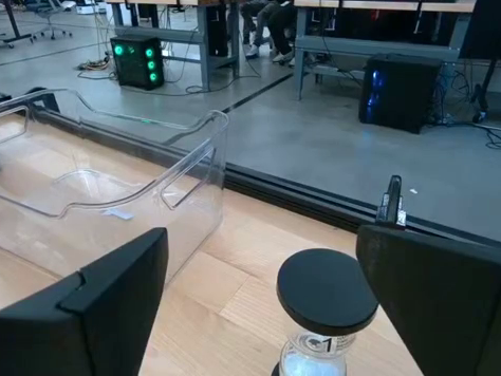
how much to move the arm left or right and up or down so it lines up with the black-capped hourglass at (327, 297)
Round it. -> 3 cm right and 4 cm down
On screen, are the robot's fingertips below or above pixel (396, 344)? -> above
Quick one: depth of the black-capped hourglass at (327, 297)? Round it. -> 15 cm
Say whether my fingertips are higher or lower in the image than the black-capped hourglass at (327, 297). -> higher
